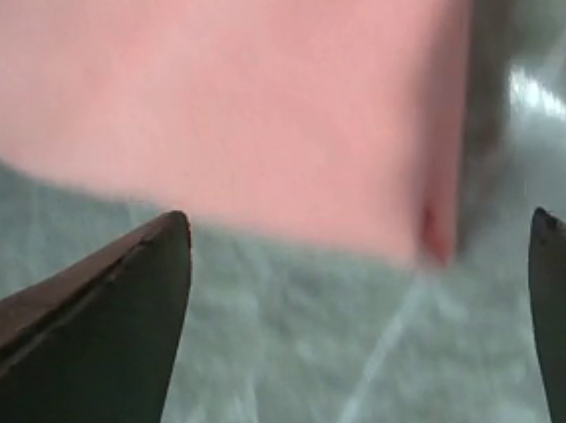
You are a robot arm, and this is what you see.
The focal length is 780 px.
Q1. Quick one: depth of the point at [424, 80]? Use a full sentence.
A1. Measured from the camera, the point at [424, 80] is 0.182 m away.

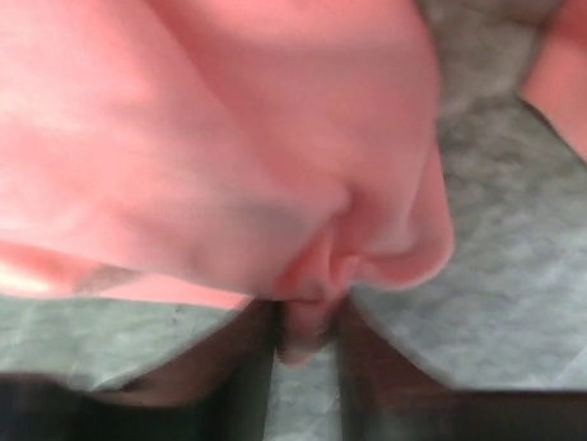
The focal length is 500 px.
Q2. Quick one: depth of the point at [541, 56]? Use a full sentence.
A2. Measured from the camera, the point at [541, 56] is 0.131 m away.

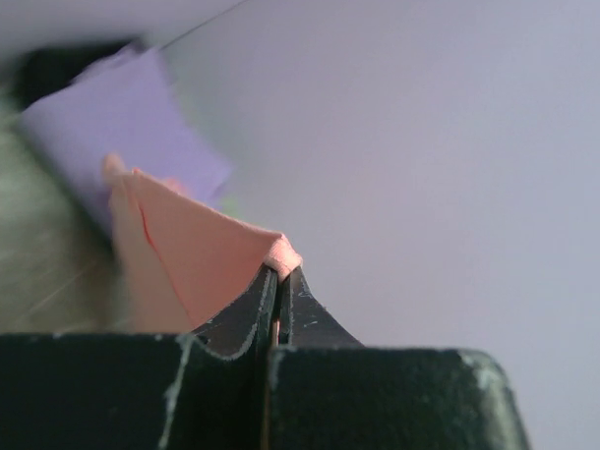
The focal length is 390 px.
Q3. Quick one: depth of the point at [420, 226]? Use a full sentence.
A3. Measured from the camera, the point at [420, 226] is 0.650 m away.

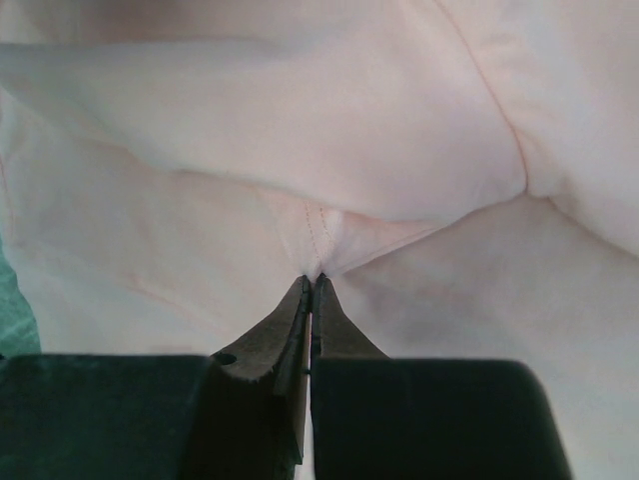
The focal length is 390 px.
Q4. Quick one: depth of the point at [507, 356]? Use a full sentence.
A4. Measured from the camera, the point at [507, 356] is 0.173 m away.

